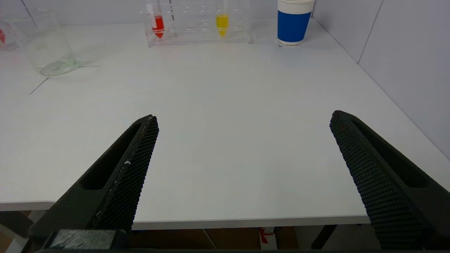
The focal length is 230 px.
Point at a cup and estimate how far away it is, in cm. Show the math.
Position in the image: (32, 22)
Endpoints: (22, 49), (60, 30)
Span in pixels = sqrt((60 - 22)^2 + (49 - 30)^2) = 42 px
True span ≈ 7.1 cm
Distance = focal length * true span / span in pixels = 230 * 7.1 / 42 = 38.9 cm
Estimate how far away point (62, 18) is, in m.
0.65
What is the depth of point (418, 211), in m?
0.07
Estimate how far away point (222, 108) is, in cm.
34.2
